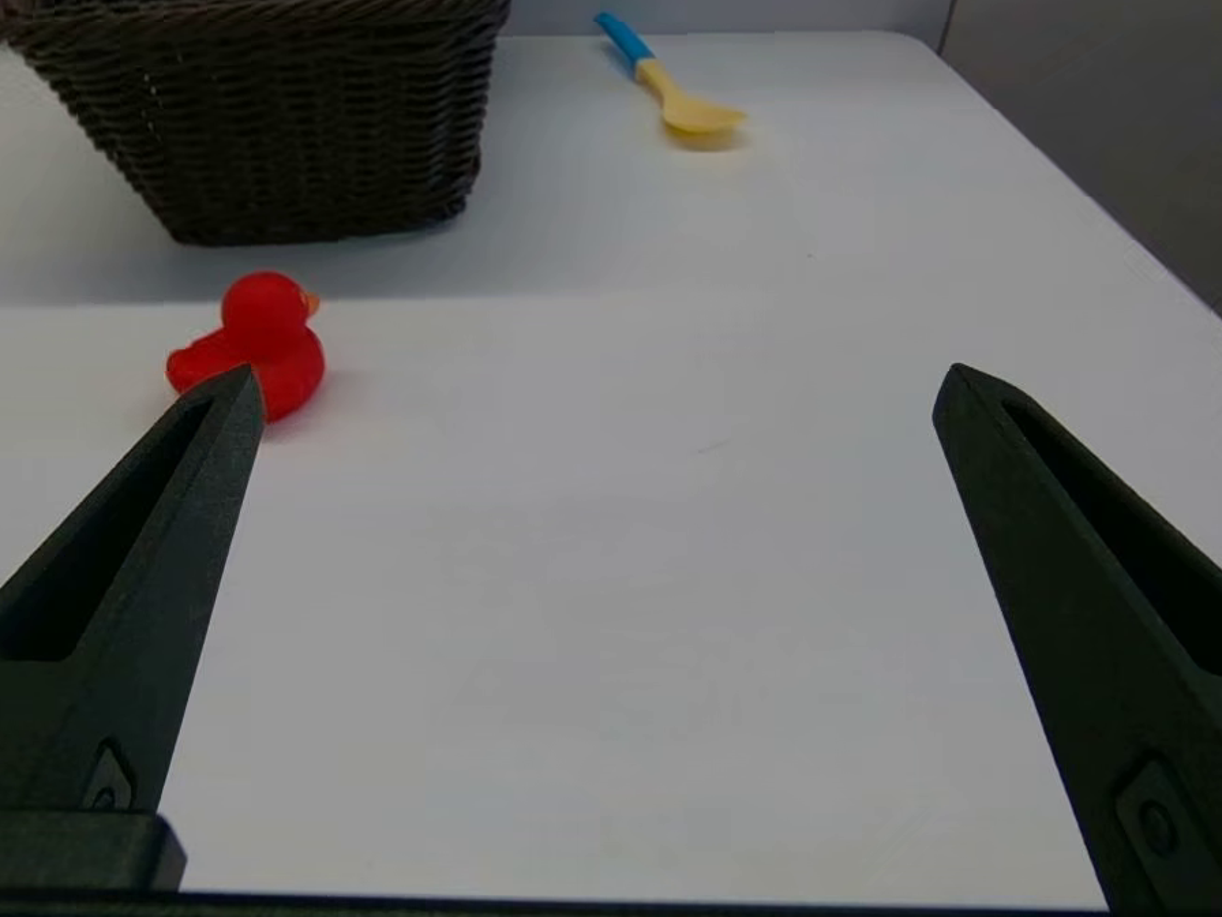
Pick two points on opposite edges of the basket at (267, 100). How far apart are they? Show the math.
Real size ≈ 16.2 cm
Opposite edges: (51, 90), (488, 90)
Size in pixels = 488 − 51 = 437 px
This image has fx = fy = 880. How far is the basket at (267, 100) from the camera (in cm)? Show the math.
Depth = focal length × real size ÷ size in pixels = 880 × 16.2 ÷ 437 = 32.6 cm
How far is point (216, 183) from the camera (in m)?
0.349
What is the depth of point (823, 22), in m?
0.581
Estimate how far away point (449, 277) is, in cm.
35.4
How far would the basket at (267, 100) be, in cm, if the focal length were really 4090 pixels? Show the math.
Depth = focal length × real size ÷ size in pixels = 4090 × 16.2 ÷ 437 = 151.6 cm
